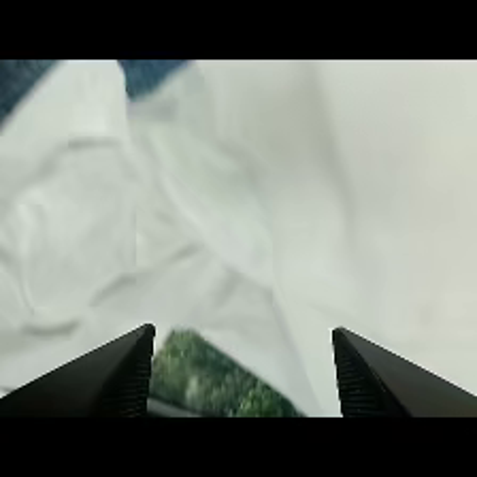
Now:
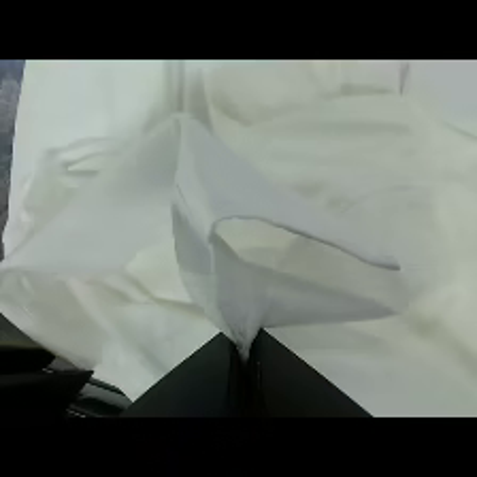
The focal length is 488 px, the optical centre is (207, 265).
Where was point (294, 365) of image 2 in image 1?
on the gripper
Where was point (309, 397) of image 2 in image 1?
on the gripper
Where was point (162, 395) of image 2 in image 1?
on the gripper
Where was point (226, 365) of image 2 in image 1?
on the gripper
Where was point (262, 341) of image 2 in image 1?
on the gripper
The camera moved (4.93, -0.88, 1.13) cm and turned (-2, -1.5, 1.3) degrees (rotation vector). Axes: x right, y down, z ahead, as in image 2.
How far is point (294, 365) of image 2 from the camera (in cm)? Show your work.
Match in image 1: it moves with the camera, so can't triangulate
Estimated depth ≈ 12.8 cm
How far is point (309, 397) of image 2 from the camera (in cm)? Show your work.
Match in image 1: it moves with the camera, so can't triangulate
Estimated depth ≈ 10.8 cm
